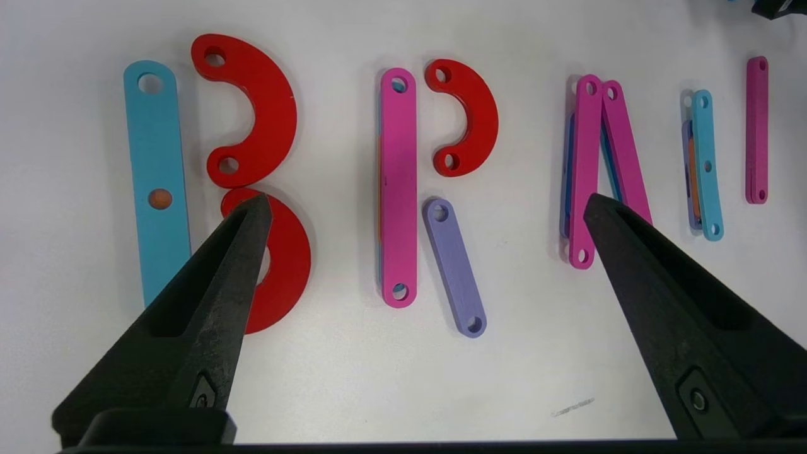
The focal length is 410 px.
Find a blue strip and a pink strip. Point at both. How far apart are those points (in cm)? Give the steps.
Blue strip: pixel (152, 109), depth ≈ 17.7 cm
Pink strip: pixel (399, 114), depth ≈ 22.1 cm
Difference across the image ≈ 10.9 cm
Depth difference = 22.1 - 17.7 = 4.4 cm
Distance = sqrt(difference across the image^2 + depth difference^2) = sqrt(10.9^2 + 4.4^2) = 11.8 cm
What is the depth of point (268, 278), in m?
0.20
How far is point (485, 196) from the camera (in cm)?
25.6
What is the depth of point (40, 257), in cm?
17.3
